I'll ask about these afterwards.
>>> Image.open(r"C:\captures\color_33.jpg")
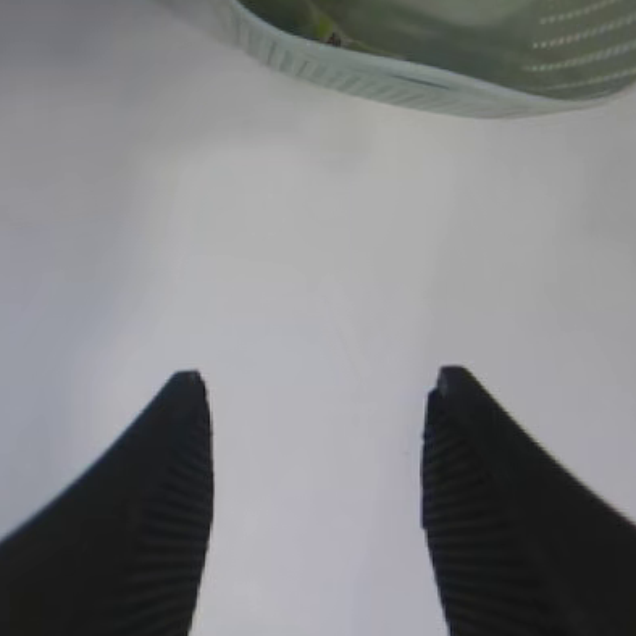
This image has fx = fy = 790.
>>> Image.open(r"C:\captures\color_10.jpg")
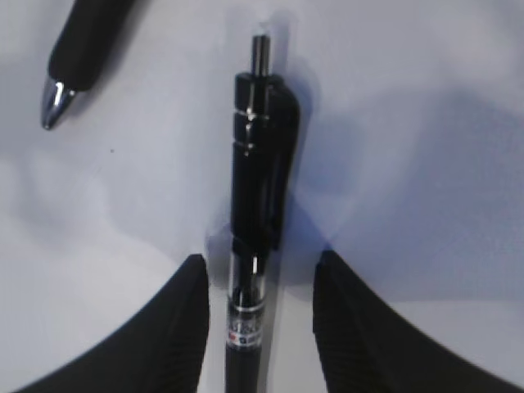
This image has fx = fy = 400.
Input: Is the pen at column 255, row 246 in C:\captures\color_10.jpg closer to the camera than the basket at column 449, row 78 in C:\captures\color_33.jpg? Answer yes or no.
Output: yes
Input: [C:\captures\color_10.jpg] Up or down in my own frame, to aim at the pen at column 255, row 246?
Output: up
